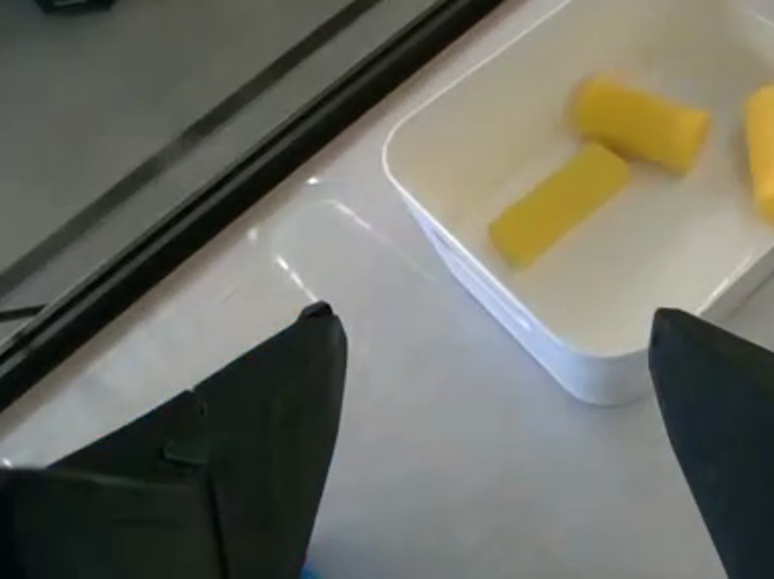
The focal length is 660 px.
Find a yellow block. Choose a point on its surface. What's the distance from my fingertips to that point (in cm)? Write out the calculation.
Where the fingertips would meet: at (502, 335), depth ~ 11.0 cm
Yellow block: at (590, 177), depth ~ 32.7 cm
Ahead = object depth - fingertip depth = 32.7 - 11.0 = 21.7 cm
Right of the fingertips ~ 6.4 cm
Down from the fingertips ~ -4.1 cm
Straight-line distance = sqrt(ahead**2 + right**2 + down**2) = sqrt(21.7**2 + 6.4**2 + (-4.1)**2) = 23.0 cm
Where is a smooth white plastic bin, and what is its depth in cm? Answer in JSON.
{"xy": [663, 25], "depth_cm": 34.2}
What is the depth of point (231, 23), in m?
1.847
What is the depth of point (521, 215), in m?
0.323
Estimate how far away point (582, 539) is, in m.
0.255
